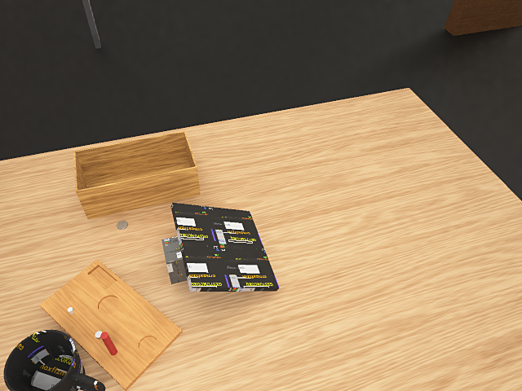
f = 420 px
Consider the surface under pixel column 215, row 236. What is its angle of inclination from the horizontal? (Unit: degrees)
26
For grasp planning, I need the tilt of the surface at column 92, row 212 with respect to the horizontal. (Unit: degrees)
90
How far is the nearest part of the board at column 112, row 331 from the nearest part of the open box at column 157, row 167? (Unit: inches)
4.1
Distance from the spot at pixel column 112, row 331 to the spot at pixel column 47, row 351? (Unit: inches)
3.6
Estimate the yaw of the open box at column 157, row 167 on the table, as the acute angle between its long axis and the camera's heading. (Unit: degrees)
70
